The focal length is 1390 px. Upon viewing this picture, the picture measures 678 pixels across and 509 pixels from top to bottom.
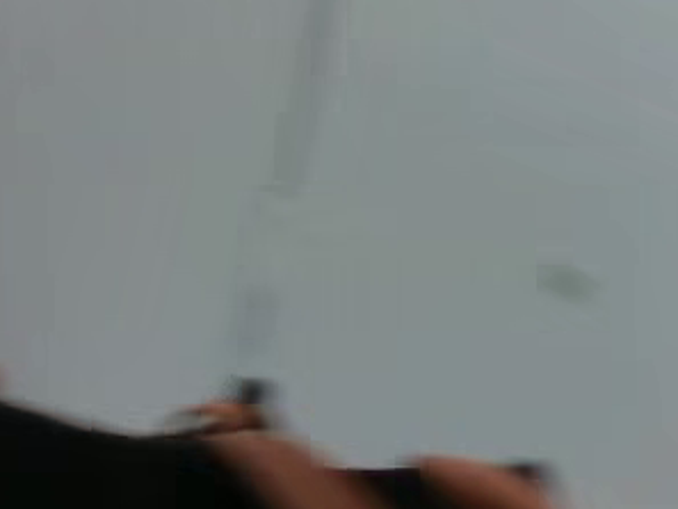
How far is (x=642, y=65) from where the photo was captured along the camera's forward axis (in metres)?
0.92

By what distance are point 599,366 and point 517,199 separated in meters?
0.12

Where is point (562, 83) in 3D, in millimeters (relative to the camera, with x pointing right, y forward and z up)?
(144, 922, 112)

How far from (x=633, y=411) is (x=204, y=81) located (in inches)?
13.44

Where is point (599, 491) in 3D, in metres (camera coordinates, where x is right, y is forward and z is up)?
(0.161, 0.915, -0.148)

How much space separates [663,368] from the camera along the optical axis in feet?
2.99

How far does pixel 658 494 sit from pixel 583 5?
0.31 meters

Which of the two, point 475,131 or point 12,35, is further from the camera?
point 475,131

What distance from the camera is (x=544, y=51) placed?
0.92 meters

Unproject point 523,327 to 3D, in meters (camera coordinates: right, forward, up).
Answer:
(0.118, 0.923, -0.046)

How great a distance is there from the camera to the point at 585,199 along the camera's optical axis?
92.3 centimetres

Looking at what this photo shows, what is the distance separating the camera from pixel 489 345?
3.020 ft

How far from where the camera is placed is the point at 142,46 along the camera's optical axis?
82.4cm

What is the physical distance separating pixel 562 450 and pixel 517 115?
21.6cm

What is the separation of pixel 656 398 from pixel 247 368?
10.08 inches

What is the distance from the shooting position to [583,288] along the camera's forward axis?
923 mm

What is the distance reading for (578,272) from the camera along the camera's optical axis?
92.3 centimetres

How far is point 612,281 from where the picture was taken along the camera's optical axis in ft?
3.02

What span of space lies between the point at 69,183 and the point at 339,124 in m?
0.19
